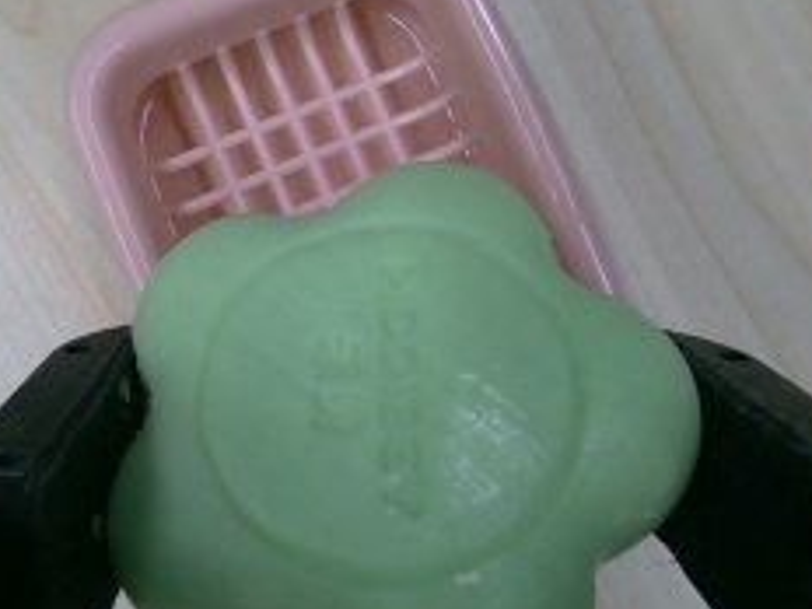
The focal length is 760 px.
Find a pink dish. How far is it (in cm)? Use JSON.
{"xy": [320, 68], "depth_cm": 16.1}
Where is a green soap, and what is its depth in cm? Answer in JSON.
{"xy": [418, 442], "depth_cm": 7.1}
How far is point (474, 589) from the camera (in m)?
0.07
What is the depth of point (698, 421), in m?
0.08
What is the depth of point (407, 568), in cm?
6.8
